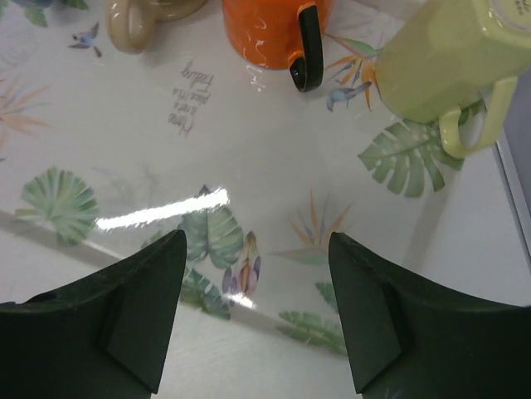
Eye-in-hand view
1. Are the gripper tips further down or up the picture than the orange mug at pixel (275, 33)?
The gripper tips are further down in the picture.
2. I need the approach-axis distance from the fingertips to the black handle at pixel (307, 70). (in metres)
Close to 0.137 meters.
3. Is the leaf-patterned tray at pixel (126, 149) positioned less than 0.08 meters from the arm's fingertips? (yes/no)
no
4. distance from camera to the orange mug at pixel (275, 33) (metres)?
Approximately 0.234 meters.
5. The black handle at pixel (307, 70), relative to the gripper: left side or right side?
Easy: right.
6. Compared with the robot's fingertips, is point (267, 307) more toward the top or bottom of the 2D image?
Point (267, 307) is closer to the bottom edge than the robot's fingertips.
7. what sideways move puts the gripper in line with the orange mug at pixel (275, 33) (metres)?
Best guess: 0.012 meters to the right.
